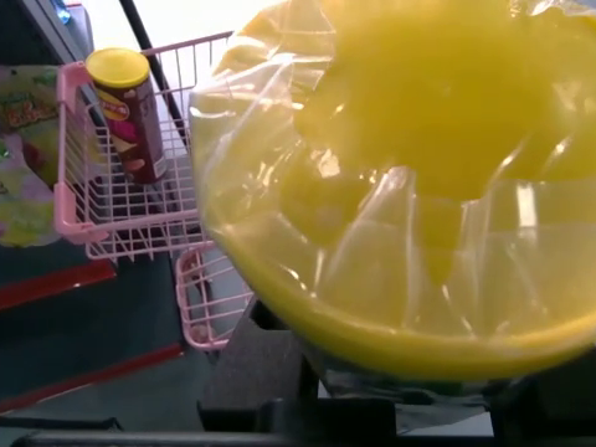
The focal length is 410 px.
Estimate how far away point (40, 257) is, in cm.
68.6
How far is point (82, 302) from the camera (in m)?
1.047
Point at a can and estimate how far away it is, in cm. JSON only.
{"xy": [117, 66], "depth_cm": 50.7}
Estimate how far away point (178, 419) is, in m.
1.046
